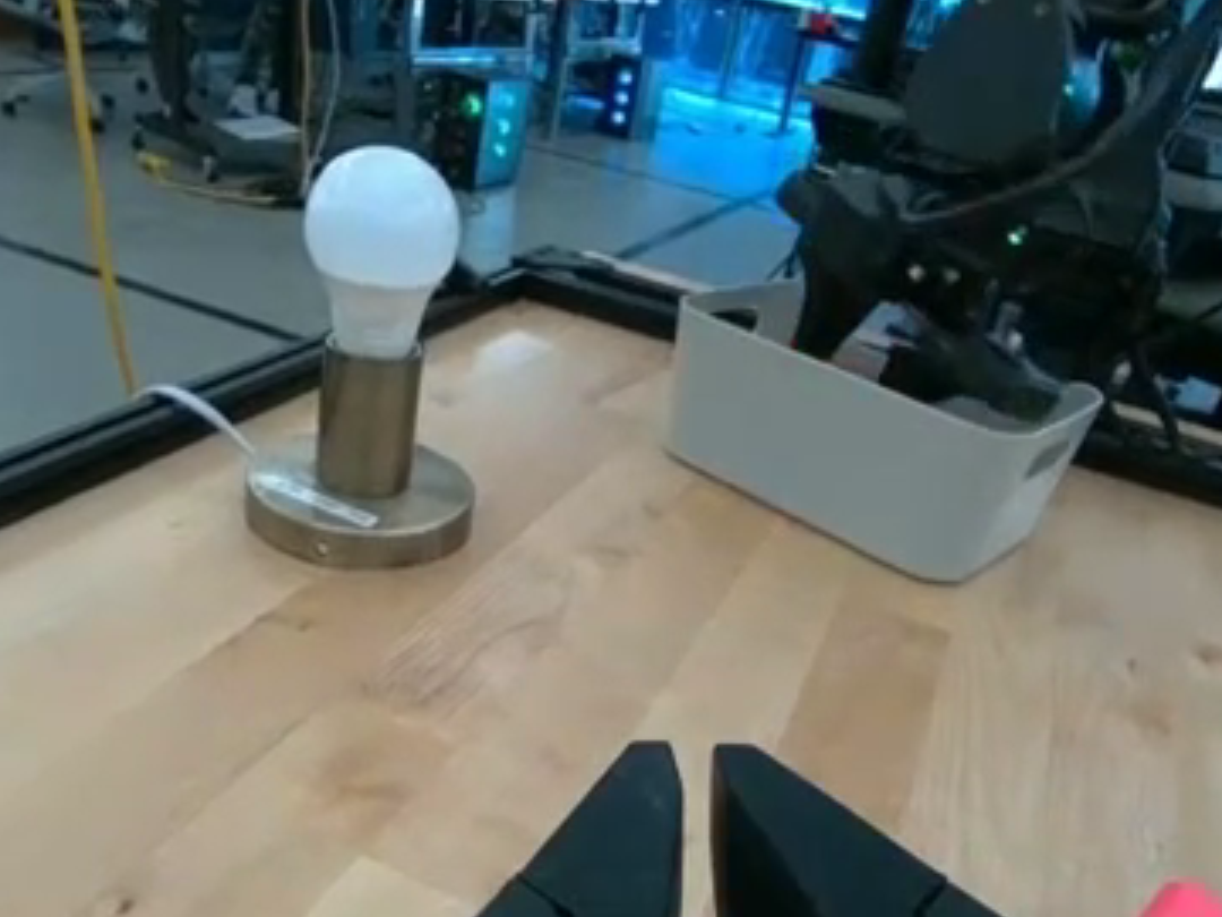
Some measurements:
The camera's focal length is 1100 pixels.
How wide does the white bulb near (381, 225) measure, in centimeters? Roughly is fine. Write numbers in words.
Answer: five centimetres
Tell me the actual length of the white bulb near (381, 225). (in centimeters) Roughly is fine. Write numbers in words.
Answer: eight centimetres
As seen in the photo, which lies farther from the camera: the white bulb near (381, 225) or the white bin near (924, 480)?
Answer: the white bin
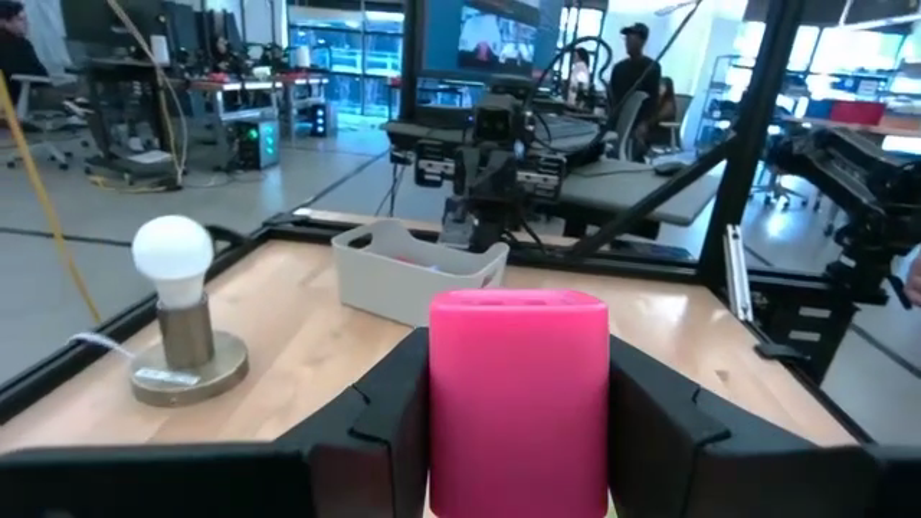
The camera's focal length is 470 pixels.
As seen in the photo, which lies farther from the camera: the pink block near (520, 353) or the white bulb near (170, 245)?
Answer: the white bulb
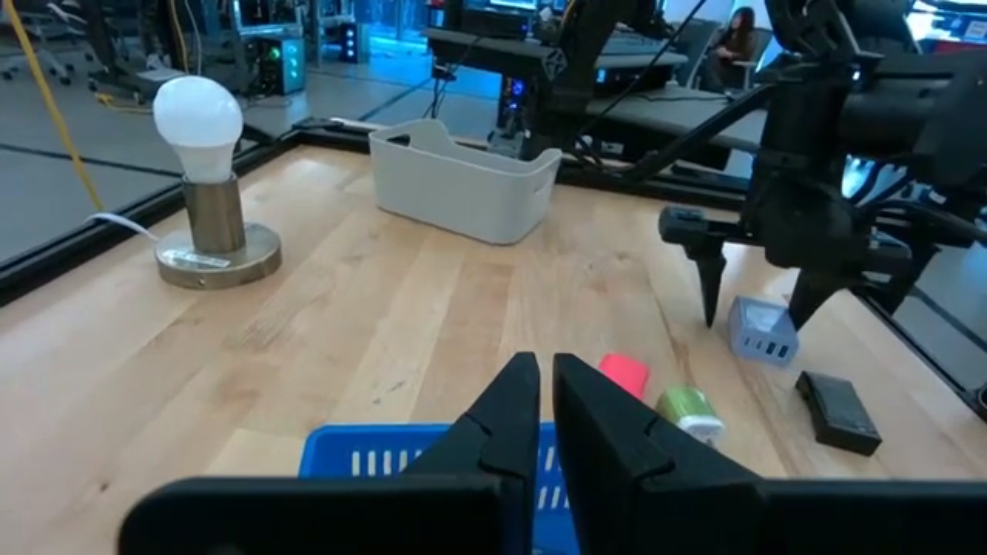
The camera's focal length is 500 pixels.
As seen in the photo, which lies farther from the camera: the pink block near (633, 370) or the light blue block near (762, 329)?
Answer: the light blue block
